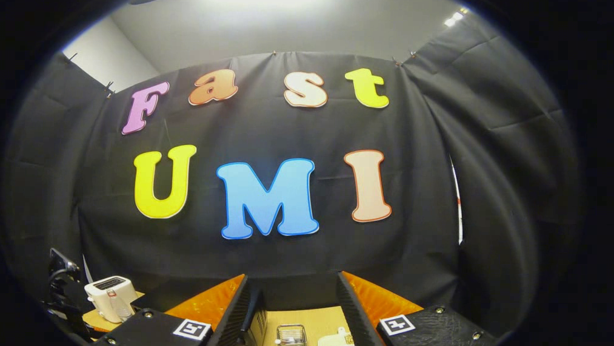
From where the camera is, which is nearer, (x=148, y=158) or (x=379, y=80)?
(x=148, y=158)

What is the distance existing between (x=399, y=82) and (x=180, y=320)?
3.782ft

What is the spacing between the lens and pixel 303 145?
2.289ft

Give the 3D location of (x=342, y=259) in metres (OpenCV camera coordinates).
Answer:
(0.131, 0.340, 0.613)

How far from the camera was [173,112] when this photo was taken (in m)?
0.673

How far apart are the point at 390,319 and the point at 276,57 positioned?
3.530ft

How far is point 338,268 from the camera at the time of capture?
1.978 ft

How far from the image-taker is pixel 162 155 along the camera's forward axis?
626 mm

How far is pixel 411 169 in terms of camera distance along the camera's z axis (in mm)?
714

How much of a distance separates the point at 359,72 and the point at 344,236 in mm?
861

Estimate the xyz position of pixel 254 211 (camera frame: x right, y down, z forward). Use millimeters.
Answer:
(-176, 145, 620)

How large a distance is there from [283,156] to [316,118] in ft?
0.727

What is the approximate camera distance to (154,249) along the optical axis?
1.736ft

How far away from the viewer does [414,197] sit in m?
0.681

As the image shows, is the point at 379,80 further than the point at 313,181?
Yes

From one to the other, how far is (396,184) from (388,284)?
0.452 meters

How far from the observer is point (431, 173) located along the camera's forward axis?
0.687m

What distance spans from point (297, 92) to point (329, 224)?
0.606 meters

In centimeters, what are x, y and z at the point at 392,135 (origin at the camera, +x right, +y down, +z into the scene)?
(36.1, -18.6, 75.1)

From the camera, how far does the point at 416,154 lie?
72.2 cm

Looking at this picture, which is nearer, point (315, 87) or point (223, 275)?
point (223, 275)
